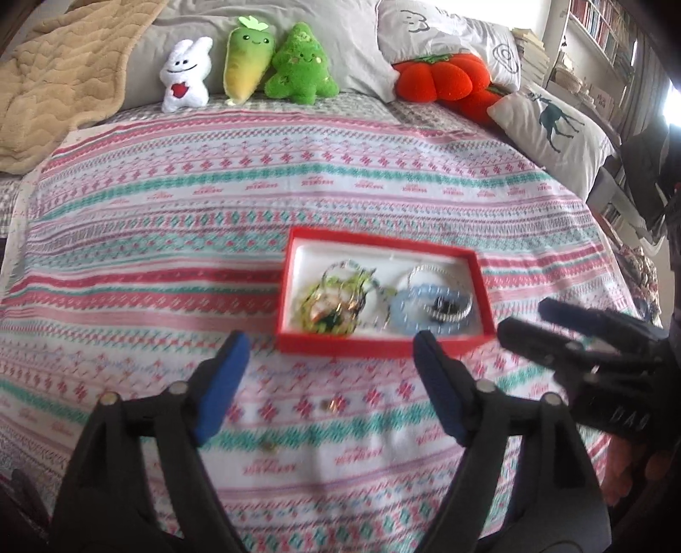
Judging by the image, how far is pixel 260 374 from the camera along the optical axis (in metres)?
0.197

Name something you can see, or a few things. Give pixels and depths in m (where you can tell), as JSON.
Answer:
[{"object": "blue bead bracelet", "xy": [410, 306]}, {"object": "red box", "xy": [385, 343], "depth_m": 0.180}]

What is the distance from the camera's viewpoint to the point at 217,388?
0.078 meters

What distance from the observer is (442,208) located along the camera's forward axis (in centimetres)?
35.4

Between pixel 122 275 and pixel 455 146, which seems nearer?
pixel 122 275

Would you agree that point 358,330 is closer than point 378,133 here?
Yes

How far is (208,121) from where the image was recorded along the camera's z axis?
1.117 ft

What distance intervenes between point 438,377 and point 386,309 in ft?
0.412

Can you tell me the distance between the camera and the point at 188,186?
30.2 cm

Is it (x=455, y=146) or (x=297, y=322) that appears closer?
(x=297, y=322)

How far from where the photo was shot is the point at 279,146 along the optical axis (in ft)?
1.126

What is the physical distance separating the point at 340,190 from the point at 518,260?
0.281m

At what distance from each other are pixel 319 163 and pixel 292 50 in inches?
13.32

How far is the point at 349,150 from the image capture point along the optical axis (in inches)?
14.25

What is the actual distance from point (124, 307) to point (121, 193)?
20.1cm

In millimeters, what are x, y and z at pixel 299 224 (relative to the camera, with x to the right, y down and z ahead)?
(-33, -47, 274)

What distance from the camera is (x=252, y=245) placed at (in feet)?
0.848

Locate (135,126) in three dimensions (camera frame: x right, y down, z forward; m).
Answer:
(-0.343, -0.250, 0.313)
